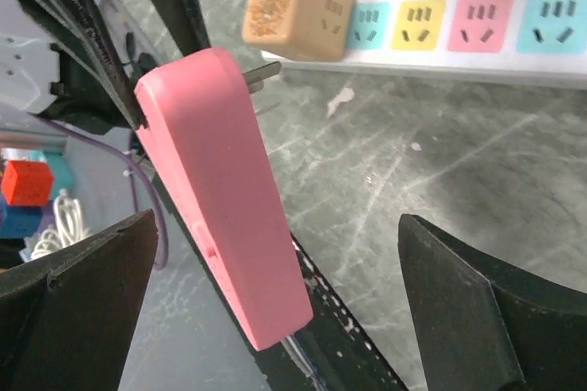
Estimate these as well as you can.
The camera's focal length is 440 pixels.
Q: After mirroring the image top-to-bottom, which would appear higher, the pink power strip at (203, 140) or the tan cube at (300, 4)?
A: The pink power strip
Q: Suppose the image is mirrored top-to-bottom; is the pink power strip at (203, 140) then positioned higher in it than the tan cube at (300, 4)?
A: Yes
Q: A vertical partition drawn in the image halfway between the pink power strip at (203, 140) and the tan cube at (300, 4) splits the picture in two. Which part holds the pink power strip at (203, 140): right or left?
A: Left
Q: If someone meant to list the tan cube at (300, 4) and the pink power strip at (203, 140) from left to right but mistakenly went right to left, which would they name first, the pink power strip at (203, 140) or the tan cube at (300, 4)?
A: The tan cube
